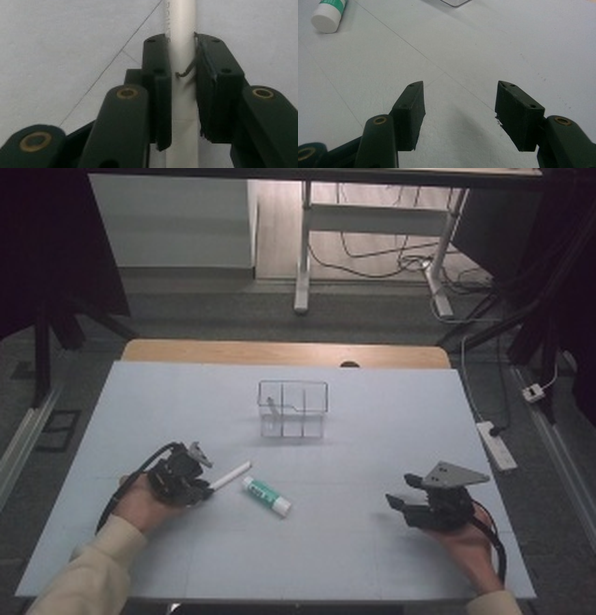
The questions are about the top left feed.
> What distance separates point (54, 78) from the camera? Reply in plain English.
Point (54, 78) lies at roughly 11.1 centimeters from the camera.
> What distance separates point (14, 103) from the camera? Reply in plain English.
Point (14, 103) lies at roughly 11.1 centimeters from the camera.
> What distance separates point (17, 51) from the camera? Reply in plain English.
Point (17, 51) lies at roughly 11.2 centimeters from the camera.
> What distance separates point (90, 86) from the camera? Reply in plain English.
Point (90, 86) lies at roughly 11.0 centimeters from the camera.
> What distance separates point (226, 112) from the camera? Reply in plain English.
Point (226, 112) lies at roughly 8.3 centimeters from the camera.
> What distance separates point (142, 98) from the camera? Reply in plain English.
Point (142, 98) lies at roughly 7.6 centimeters from the camera.
